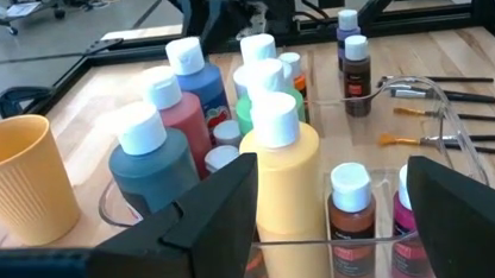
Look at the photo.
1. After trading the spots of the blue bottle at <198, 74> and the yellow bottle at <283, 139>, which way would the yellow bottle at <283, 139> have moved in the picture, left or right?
left
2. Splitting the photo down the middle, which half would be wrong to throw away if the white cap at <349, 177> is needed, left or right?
right
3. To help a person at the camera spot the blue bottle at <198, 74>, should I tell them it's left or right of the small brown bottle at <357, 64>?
left
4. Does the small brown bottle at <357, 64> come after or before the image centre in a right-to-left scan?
before
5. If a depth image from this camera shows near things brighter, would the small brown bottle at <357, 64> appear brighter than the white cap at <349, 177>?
no
